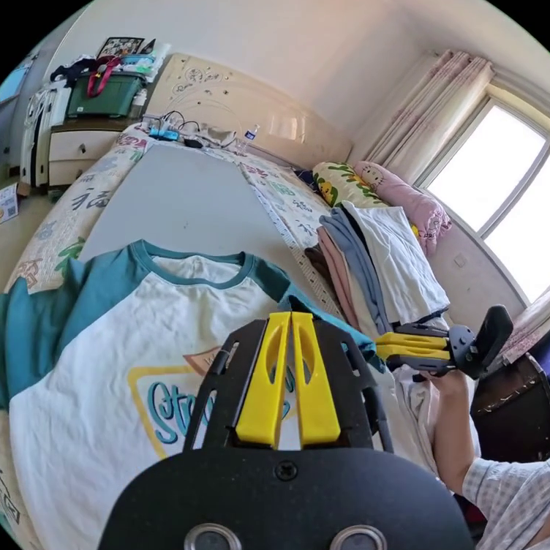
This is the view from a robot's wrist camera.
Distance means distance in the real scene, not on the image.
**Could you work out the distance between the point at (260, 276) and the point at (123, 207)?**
roughly 31.6 centimeters

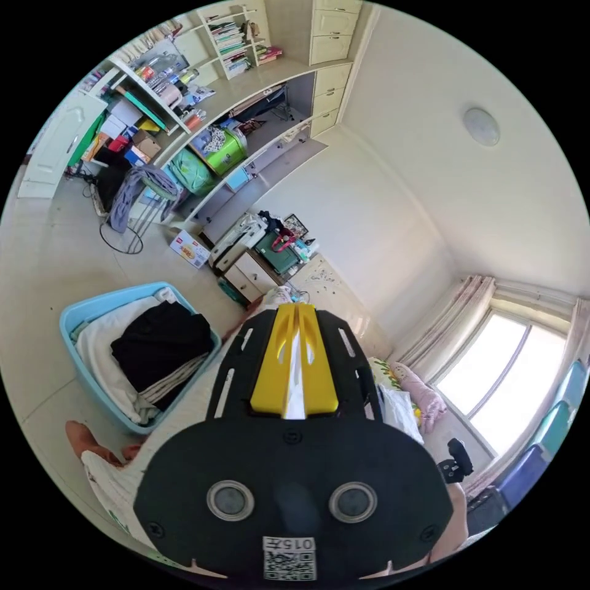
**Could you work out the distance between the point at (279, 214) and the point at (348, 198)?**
roughly 92.1 centimeters

